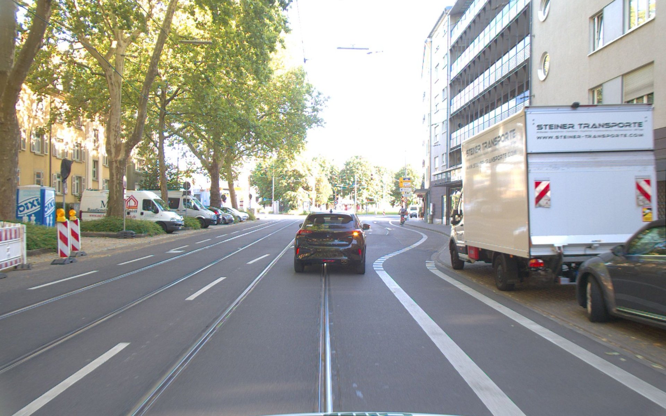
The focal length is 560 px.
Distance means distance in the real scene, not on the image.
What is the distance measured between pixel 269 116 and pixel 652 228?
47.0 metres

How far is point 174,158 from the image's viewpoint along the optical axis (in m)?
62.8

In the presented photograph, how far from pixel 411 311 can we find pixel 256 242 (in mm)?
16987

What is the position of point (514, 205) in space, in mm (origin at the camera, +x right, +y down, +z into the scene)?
(3148, 11, 10001)

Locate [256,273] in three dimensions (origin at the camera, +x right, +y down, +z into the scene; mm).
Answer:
(-1897, 1522, 12967)

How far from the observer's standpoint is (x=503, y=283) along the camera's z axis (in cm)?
1103

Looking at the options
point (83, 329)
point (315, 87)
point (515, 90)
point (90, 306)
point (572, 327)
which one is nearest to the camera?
point (83, 329)

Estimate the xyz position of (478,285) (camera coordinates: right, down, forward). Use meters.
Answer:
(2.92, 1.60, 11.67)

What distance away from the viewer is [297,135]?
6078 cm

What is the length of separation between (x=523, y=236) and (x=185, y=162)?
62.7 metres

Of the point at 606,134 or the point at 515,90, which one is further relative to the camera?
the point at 515,90

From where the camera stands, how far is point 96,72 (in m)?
34.6

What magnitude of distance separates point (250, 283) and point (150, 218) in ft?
73.6

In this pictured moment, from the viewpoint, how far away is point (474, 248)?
523 inches

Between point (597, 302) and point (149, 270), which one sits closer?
point (597, 302)

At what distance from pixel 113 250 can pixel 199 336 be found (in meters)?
15.6

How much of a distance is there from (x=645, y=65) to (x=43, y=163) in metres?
42.5

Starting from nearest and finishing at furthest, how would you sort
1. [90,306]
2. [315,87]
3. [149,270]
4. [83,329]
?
[83,329], [90,306], [149,270], [315,87]

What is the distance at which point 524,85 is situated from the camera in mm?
35118

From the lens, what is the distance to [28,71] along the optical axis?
1828 centimetres

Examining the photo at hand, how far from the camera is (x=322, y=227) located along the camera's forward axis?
496 inches

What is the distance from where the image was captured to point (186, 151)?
214ft

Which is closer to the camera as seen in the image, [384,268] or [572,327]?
[572,327]
